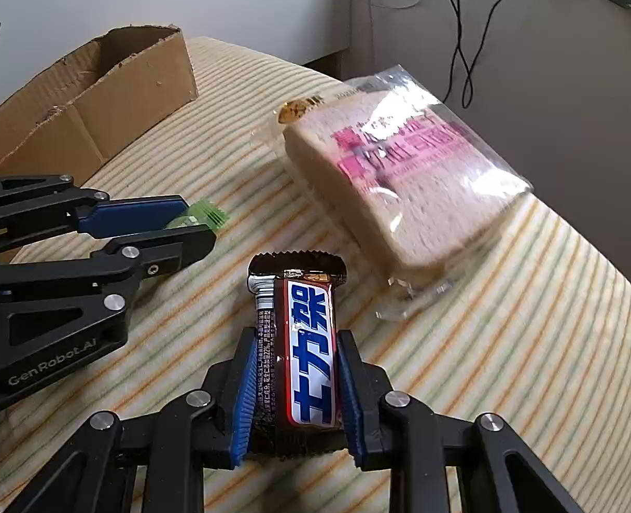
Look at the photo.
the spot at pixel column 508, row 186 camera range:
12.6 cm.
real distance the brown chocolate bar located at column 299, row 345 to the spot at pixel column 462, row 243:
7.4 cm.
lens-to-brown chocolate bar located at column 299, row 345 distance:
10.8 cm.
the spot at pixel column 89, row 40 or the spot at pixel column 462, row 243 farther away:
The spot at pixel column 89, row 40.
line length the spot at pixel column 328, row 397 to the spot at pixel column 508, row 186:
11.9 cm.
the spot at pixel column 321, row 466 distance from lens:
10.3 cm.
